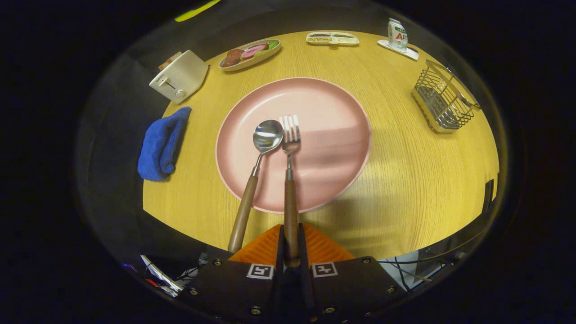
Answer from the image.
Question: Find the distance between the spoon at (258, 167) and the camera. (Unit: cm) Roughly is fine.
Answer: 17cm, roughly.

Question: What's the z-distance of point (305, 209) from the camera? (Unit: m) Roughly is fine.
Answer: About 0.15m.

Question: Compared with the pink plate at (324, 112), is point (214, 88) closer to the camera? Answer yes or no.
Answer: No

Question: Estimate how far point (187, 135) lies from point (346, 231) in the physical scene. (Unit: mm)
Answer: My estimate is 344mm.

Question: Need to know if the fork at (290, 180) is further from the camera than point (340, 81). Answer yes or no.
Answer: No

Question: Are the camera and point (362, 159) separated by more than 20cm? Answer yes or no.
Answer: No

